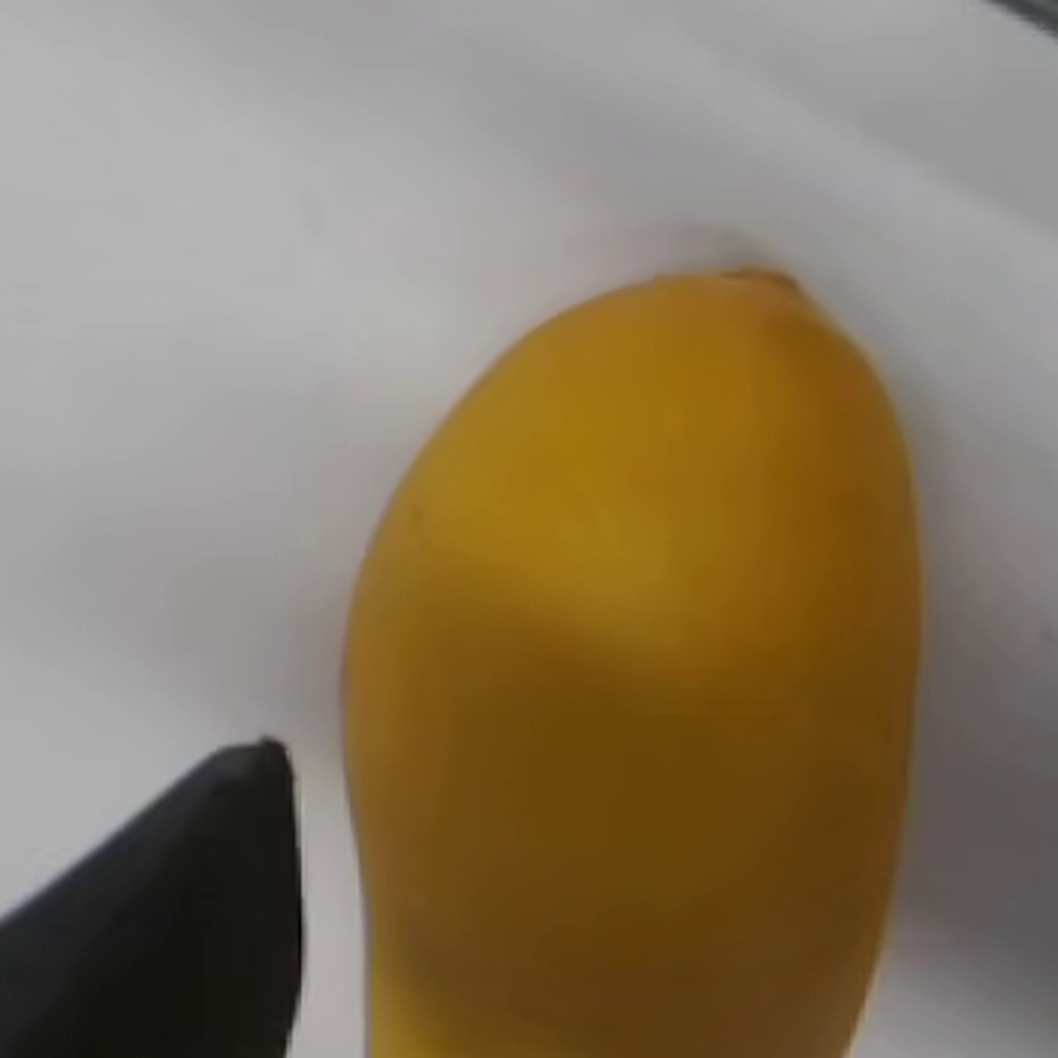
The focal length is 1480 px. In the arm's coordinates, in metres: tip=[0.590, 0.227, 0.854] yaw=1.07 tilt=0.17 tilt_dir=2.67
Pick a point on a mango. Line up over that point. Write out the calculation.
Mango: at (643, 752)
Going straight down, the gripper lands at: (680, 721)
Gap right in the picture ≈ -0.004 m
Gap up in the picture ≈ -0.003 m
Picture right, in the arm's axes = (cos(yaw), sin(yaw)) = (cos(1.07), sin(1.07)) = (0.480, 0.877)
Picture up, in the arm's axes = (-sin(yaw), cos(yaw)) = (-0.877, 0.480)
Move = gap right * picture right + gap up * picture up = -0.004 * (0.480, 0.877) + (-0.003) * (-0.877, 0.480) = (0.001, -0.005) m
Target = tip + move = (0.590, 0.227) + (0.001, -0.005) = (0.591, 0.222) m
Length of the move = sqrt(0.001^2 + (-0.005)^2) = 0.005 m
Lined up before the move (within 0.02 m)? 0.005 < 0.02, so yes
